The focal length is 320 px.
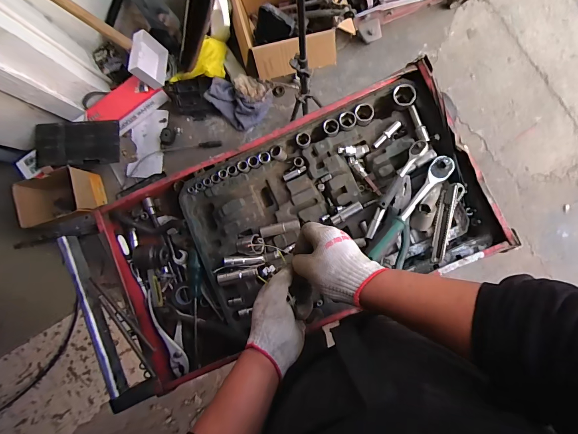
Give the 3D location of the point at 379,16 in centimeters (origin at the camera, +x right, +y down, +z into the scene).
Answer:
(36.9, -81.9, 131.3)

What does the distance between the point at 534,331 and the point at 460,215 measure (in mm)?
356

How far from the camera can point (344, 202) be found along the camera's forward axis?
627mm

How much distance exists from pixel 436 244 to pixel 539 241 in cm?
102.4

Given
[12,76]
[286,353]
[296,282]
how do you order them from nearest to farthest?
[286,353] → [296,282] → [12,76]

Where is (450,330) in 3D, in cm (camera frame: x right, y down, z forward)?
(16.8, 11.8, 33.5)

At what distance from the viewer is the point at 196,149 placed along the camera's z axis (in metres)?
1.450

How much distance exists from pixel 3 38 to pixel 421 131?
1.251 m

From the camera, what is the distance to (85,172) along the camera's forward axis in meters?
1.343

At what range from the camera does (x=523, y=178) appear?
131.6 centimetres

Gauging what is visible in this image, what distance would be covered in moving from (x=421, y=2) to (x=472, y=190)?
1108 mm

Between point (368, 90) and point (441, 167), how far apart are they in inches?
7.79

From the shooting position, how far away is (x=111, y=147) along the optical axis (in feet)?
4.282

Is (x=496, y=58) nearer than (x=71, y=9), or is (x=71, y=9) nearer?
(x=71, y=9)

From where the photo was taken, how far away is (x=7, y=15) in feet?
3.345

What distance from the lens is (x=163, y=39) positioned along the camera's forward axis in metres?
1.334

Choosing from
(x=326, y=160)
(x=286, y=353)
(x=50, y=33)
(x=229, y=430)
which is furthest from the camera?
(x=50, y=33)

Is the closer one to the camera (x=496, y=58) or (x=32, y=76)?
(x=32, y=76)

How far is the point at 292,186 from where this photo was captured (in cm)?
64.9

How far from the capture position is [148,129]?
1.481 metres

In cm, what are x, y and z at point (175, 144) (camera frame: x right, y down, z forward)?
(-50.5, -32.5, 143.6)

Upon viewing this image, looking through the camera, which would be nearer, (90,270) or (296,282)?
(296,282)

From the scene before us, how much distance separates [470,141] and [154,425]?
181.4cm
